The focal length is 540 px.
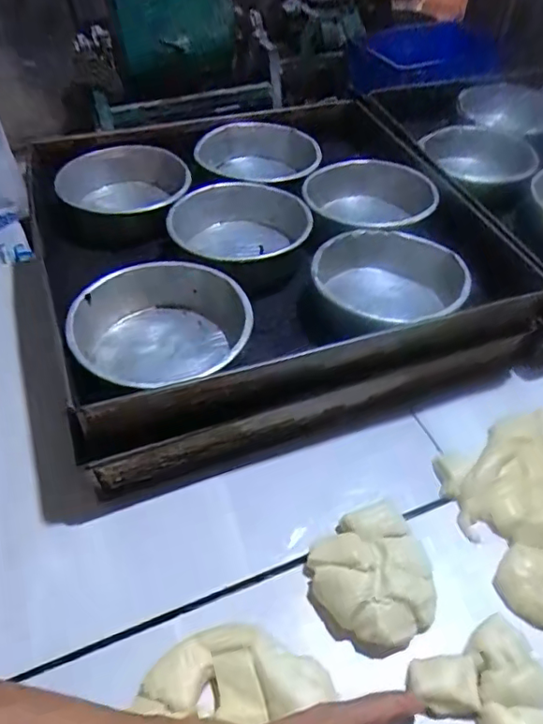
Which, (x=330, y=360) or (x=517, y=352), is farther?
(x=517, y=352)

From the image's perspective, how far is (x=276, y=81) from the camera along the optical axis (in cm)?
257.0

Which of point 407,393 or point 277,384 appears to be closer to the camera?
point 277,384

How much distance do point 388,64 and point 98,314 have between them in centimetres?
245.5

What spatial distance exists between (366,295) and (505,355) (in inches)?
6.24

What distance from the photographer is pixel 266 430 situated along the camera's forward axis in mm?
494

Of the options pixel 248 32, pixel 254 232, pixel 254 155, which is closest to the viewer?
pixel 254 232

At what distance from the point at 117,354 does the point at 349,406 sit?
22.9 centimetres

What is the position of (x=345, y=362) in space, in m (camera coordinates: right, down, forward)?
(0.067, 0.000, 0.483)

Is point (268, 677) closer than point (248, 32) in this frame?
Yes

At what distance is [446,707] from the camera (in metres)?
0.366

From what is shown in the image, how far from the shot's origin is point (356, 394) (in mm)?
516

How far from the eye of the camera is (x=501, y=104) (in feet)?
2.771

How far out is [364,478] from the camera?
601 mm

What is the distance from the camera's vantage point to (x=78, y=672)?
39.5cm

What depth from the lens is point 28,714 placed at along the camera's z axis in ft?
0.982

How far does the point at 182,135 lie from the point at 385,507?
60.7cm

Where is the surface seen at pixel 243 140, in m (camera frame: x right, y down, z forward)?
(-0.038, -0.308, 0.740)

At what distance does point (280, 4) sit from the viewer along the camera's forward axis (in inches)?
94.19

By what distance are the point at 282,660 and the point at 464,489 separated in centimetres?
21.7

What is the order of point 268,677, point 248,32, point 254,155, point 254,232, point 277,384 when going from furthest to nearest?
point 248,32, point 254,155, point 254,232, point 277,384, point 268,677

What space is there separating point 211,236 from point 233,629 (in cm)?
43.1

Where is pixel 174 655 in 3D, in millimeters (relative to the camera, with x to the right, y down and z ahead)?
(-68, 204, 382)
